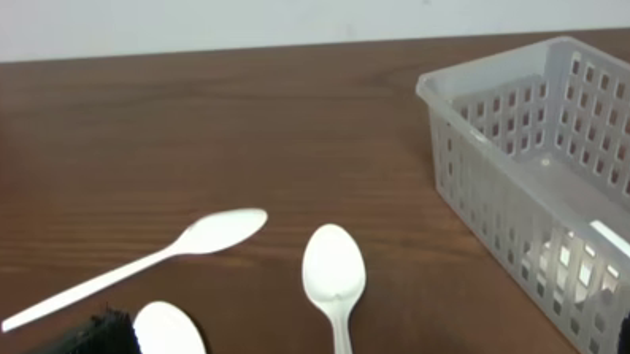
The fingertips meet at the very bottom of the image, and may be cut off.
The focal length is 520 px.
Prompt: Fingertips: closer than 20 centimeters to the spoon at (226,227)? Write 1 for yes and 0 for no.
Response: 0

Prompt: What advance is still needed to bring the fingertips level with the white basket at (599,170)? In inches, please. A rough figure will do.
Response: 10 inches

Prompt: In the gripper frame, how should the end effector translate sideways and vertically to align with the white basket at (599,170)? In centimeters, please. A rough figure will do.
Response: 16 centimeters to the right, then 10 centimeters down

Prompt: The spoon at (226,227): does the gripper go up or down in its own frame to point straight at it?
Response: down

